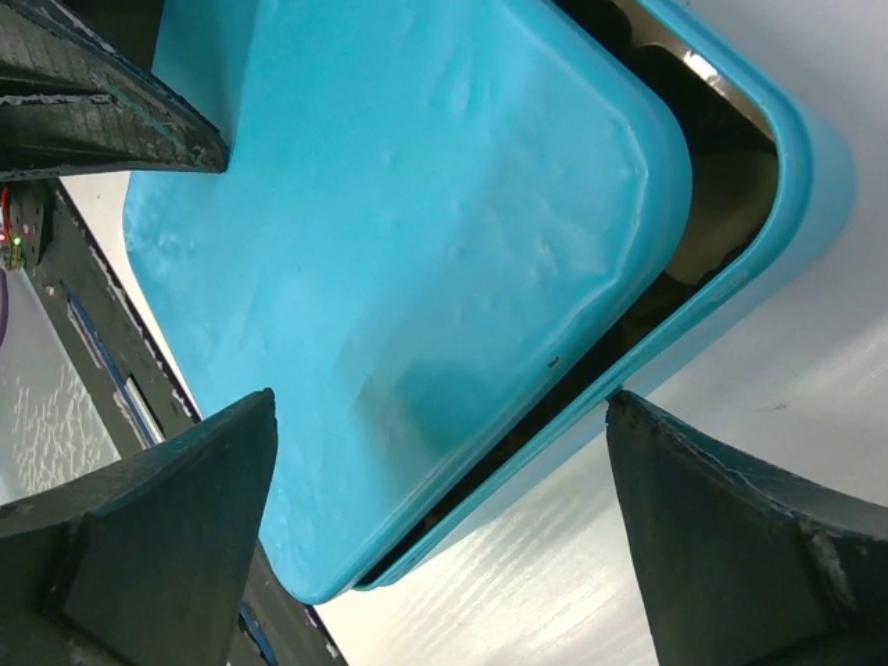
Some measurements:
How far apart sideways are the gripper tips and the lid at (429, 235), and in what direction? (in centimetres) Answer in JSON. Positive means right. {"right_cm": -0.2}
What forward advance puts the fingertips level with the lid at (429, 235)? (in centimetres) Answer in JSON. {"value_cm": 2.2}
